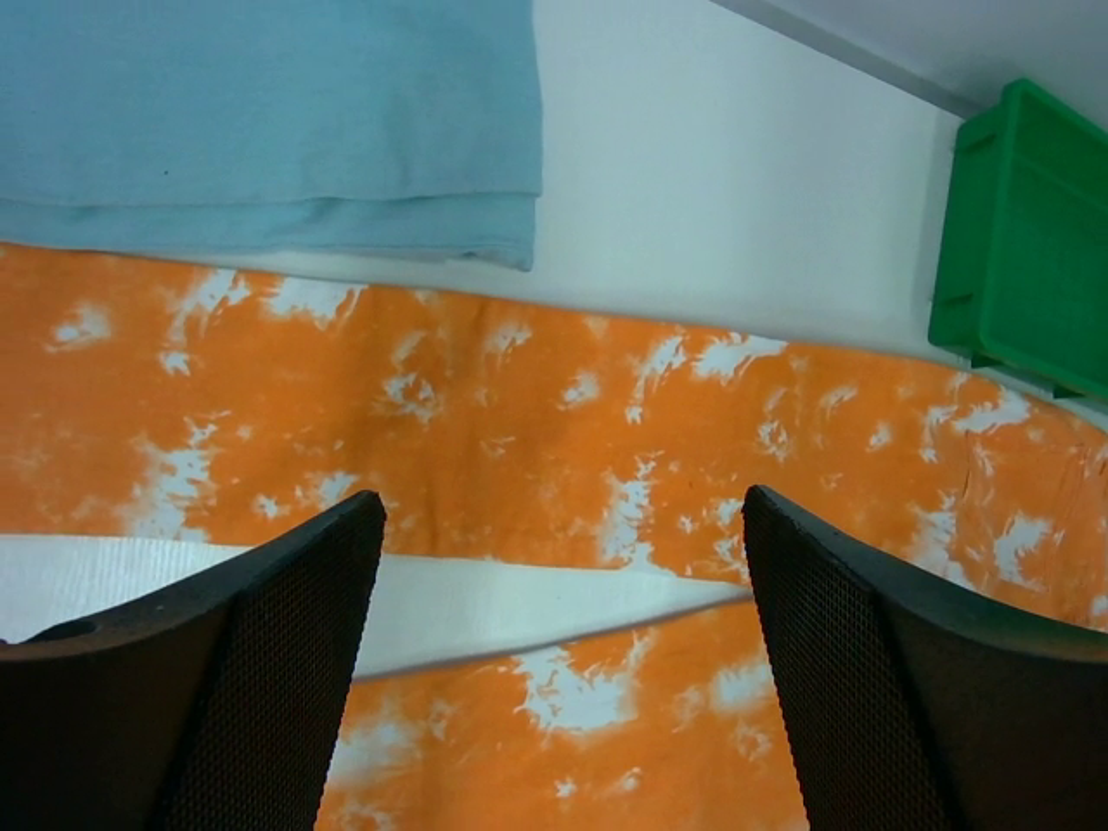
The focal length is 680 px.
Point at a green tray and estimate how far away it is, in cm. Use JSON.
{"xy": [1022, 286], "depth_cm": 66.6}
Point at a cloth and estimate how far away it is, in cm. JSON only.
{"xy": [179, 125], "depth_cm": 35.3}
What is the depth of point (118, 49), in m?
0.34
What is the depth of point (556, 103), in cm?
47.0
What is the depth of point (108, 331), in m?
0.36
